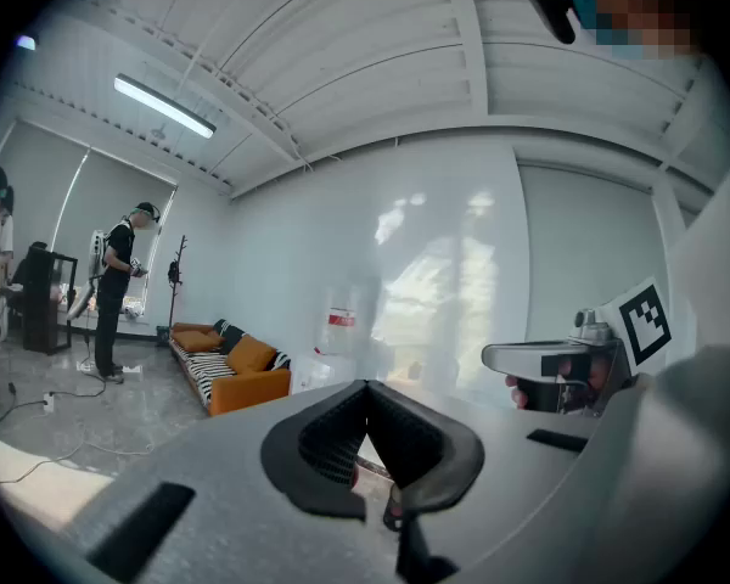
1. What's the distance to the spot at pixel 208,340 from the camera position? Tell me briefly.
Around 1.742 m.
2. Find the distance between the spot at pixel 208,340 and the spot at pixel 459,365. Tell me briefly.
It comes to 2.528 m.
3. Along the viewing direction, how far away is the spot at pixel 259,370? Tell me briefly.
Approximately 1.398 m.
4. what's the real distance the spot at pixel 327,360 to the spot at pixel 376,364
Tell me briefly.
I get 0.339 m.
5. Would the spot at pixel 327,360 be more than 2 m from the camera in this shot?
No.
